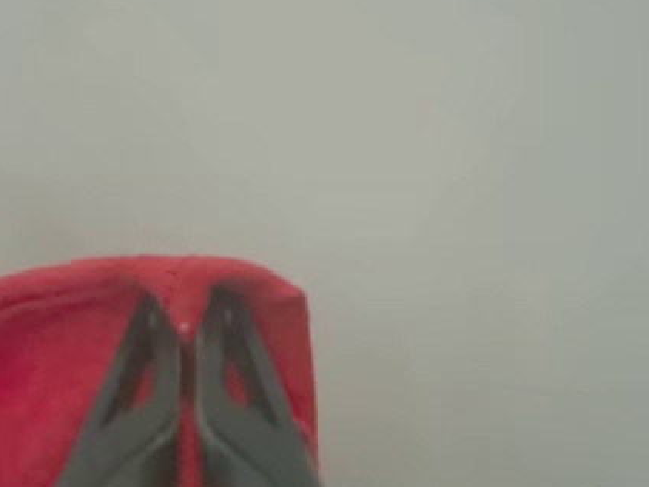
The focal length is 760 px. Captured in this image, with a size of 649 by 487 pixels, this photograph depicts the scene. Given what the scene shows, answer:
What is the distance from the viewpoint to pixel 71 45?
0.377 m

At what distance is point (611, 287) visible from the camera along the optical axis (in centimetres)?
35.2

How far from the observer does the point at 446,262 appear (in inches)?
14.48

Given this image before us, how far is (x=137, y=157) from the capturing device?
1.277 ft

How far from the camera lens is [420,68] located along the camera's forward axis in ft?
1.116

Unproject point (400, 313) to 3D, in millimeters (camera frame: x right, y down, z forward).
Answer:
(37, 35, 382)

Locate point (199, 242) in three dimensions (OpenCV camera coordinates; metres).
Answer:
(-0.066, -0.001, 0.397)

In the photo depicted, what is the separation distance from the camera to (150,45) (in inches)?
14.44

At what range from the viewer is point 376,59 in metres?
0.343

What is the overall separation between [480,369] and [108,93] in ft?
0.764

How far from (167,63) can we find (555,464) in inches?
10.92

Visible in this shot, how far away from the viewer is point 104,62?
0.376 meters

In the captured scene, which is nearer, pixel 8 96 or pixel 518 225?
pixel 518 225

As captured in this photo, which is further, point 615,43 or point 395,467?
point 395,467

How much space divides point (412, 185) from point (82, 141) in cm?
17.4

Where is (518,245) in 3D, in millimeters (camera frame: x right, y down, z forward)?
(86, 1, 357)

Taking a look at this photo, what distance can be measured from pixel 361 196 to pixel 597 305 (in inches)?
4.60

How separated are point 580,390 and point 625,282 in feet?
0.190

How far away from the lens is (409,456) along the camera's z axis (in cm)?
40.9

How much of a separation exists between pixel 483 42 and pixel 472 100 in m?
0.024
